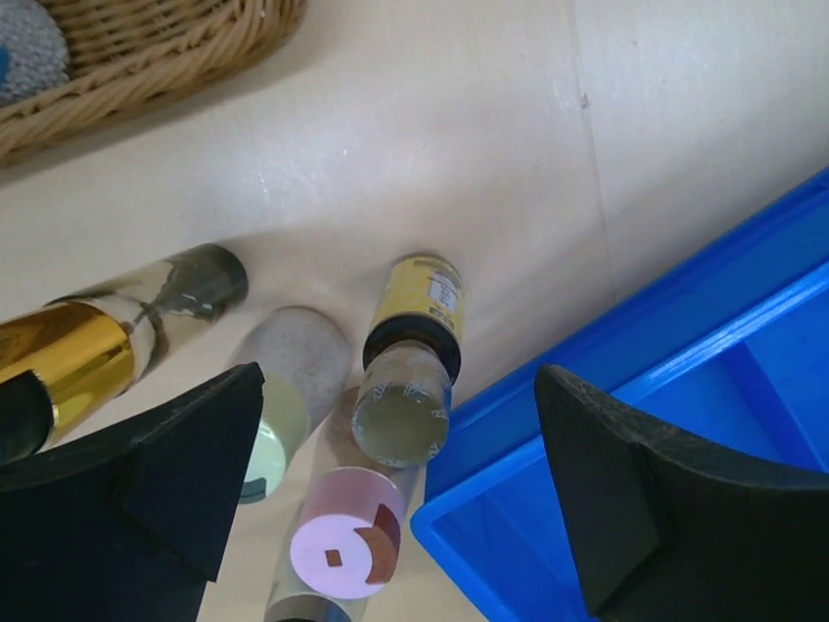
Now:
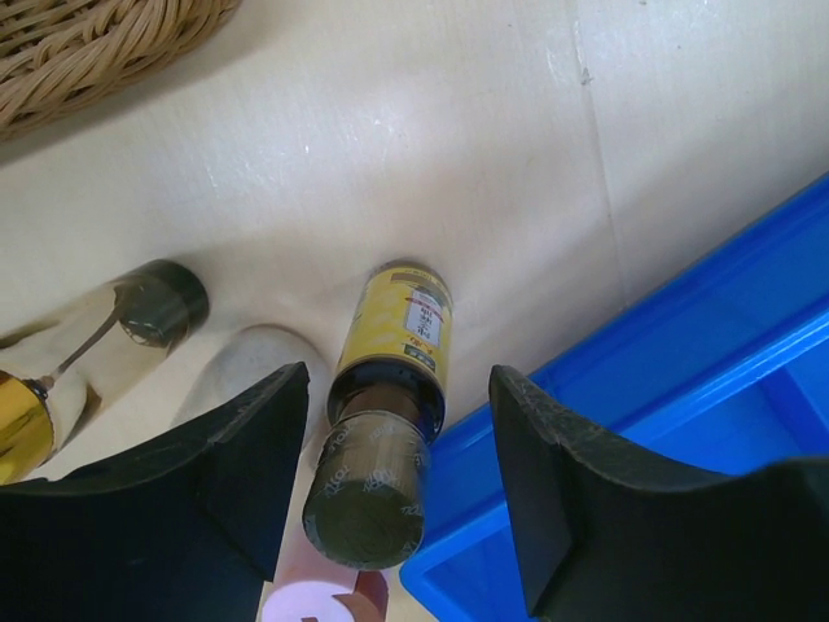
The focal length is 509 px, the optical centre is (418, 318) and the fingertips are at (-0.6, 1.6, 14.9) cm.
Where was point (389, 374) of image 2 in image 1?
[417, 324]
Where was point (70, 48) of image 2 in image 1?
[167, 57]
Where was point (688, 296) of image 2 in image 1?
[671, 291]
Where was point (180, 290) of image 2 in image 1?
[228, 270]
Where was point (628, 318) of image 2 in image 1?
[621, 310]
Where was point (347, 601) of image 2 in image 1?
[367, 535]
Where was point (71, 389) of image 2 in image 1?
[144, 337]
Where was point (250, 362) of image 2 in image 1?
[283, 337]
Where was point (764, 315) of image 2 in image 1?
[732, 301]
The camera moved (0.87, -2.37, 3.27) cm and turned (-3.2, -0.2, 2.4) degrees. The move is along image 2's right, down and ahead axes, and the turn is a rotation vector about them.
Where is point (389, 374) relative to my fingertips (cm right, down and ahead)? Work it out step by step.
Same point in image 1: (417, 324)
Lens distortion: small
With the camera's turn undone = (417, 324) rotated by (3.2, 0.2, -2.4) degrees = (418, 296)
Parallax in y = 296 - 374 = -78 px
Pixels from centre = 296 - 318 = -22 px
Depth = (focal length × move down - pixels from centre × move ahead) / parallax = (509 × (-2.37) - (-22) × 3.27) / (-78) = (-1206.33 - (-71.94)) / (-78) = -1134.39 / (-78) = 14.5 cm
Right of the camera = (x - centre x) × depth / focal length = (389 - 418) × 14.5 / 509 = -0.8 cm
Down from the camera = (y - centre y) × depth / focal length = (374 - 318) × 14.5 / 509 = 1.6 cm
Offset = (right, down, depth) - fingertips = (-0.8, 1.6, 14.5) - (-0.6, 1.6, 14.9) = (-0.2, 0.0, -0.4) cm
Between the fingers? yes
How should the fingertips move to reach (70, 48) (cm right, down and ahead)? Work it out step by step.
Same point in image 1: (167, 57)
Lens distortion: small
With the camera's turn undone = (167, 57) rotated by (3.2, 0.2, -2.4) degrees = (150, 32)
Parallax in x = 150 - 70 = 80 px
Pixels from centre = 150 - 418 = -268 px
Depth = (focal length × move right - pixels from centre × move ahead) / parallax = (509 × 0.87 - (-268) × 3.27) / 80 = (442.83 - (-876.36)) / 80 = 1319.19 / 80 = 16.5 cm
Right of the camera ≈ -11.4 cm
Down from the camera ≈ -8.9 cm
Offset = (right, down, depth) - fingertips = (-11.4, -8.9, 16.5) - (-0.6, 1.6, 14.9) = (-10.8, -10.5, 1.6) cm
Between the fingers? no
